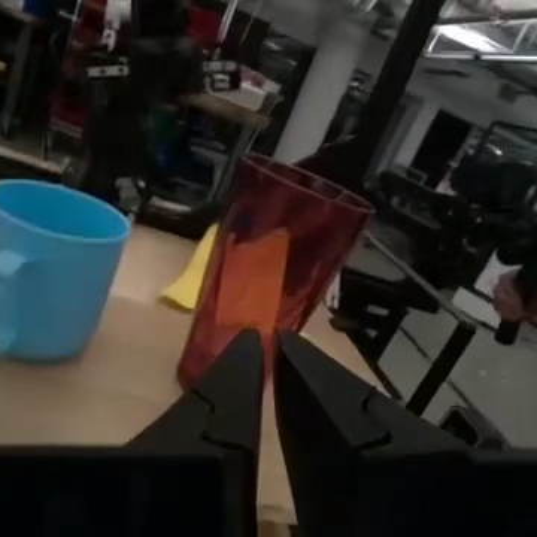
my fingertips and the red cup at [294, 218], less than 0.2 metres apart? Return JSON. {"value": true}
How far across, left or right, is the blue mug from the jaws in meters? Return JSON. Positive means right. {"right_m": -0.098}
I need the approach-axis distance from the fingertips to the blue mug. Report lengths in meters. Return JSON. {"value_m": 0.149}
